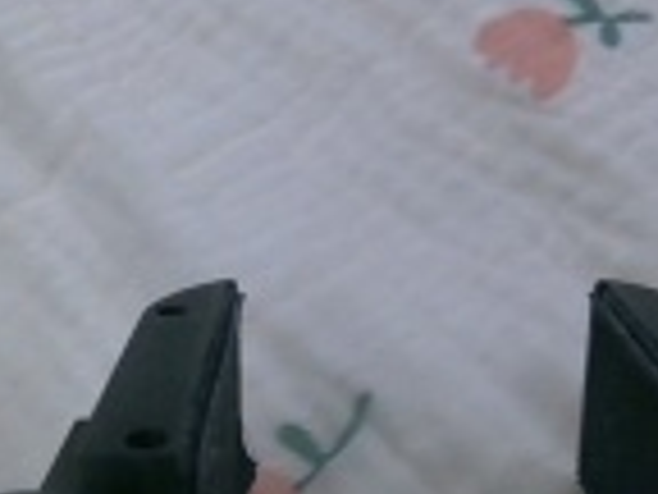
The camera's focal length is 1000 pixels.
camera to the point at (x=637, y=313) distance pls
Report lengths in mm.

89 millimetres

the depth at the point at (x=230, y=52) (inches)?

6.3 inches

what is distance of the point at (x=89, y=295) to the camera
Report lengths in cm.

13.9 centimetres

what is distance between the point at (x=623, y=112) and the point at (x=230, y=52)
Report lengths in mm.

62 millimetres

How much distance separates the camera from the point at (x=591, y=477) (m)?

0.101 metres

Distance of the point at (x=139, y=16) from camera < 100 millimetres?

No

